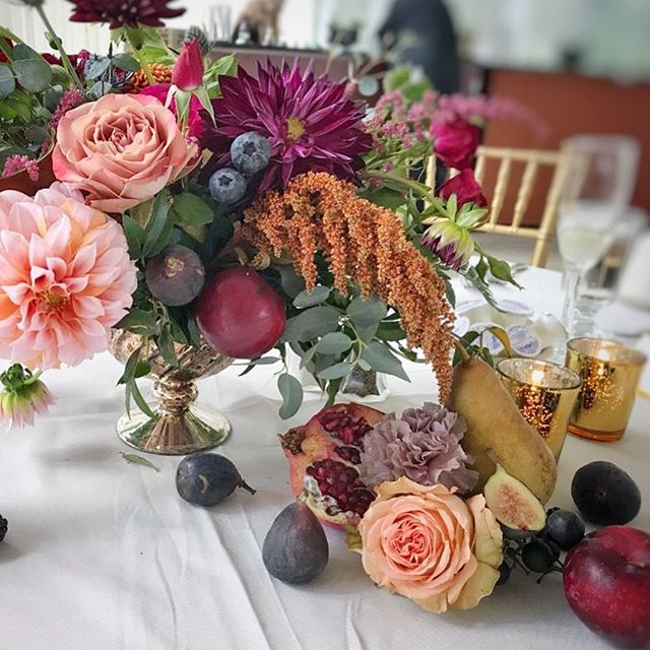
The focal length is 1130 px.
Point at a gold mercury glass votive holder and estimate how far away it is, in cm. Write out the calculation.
Location: (542, 396)
Opposite edges: (518, 359), (566, 436)
Apparent size = √((566 - 518)² + (436 - 359)²) = 91 px
Real size ≈ 6.4 cm
Depth = focal length × real size / apparent size = 1130 × 6.4 / 91 = 79.5 cm
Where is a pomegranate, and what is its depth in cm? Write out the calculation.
Location: (331, 461)
Opposite edges: (330, 522), (335, 404)
Apparent size = √((335 - 330)² + (522 - 404)²) = 118 px
Real size ≈ 7.7 cm
Depth = focal length × real size / apparent size = 1130 × 7.7 / 118 = 73.7 cm
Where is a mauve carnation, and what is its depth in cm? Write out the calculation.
Location: (418, 449)
Opposite edges: (364, 449), (471, 458)
Apparent size = √((471 - 364)² + (458 - 449)²) = 107 px
Real size ≈ 6.8 cm
Depth = focal length × real size / apparent size = 1130 × 6.8 / 107 = 71.8 cm
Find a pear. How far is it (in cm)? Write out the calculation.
Location: (500, 431)
Opposite edges: (456, 367), (547, 501)
Apparent size = √((547 - 456)² + (501 - 367)²) = 162 px
Real size ≈ 10.5 cm
Depth = focal length × real size / apparent size = 1130 × 10.5 / 162 = 73.2 cm
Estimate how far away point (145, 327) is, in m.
0.714
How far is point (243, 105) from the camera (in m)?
0.711
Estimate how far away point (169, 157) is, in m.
0.677
